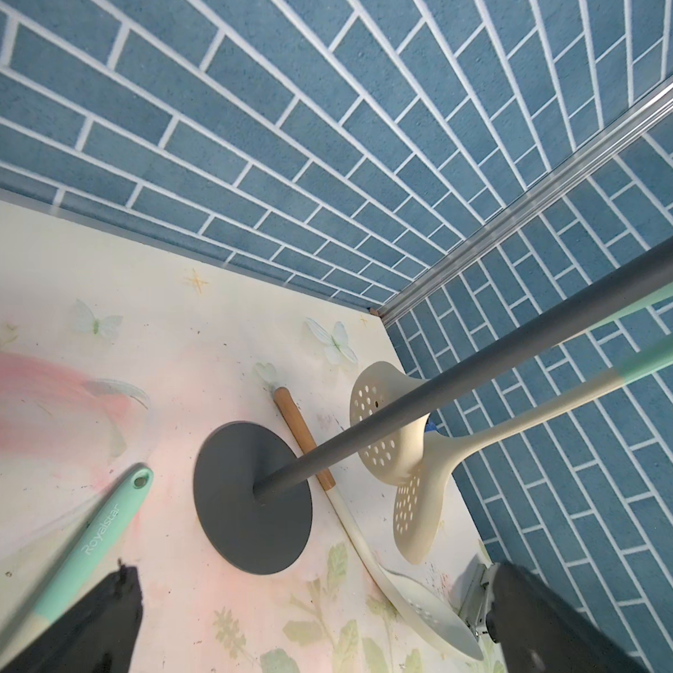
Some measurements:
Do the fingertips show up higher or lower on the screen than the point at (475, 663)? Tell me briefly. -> In the shot, the fingertips appear higher than the point at (475, 663).
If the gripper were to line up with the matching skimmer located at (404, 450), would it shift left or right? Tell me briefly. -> Right, judging by the image.
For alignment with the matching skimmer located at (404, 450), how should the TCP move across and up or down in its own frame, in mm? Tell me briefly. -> It's 69 millimetres right and 105 millimetres down.
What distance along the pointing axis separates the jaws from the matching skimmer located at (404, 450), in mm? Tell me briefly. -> 172 millimetres from the fingertips.
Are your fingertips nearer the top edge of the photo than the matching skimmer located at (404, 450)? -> No.
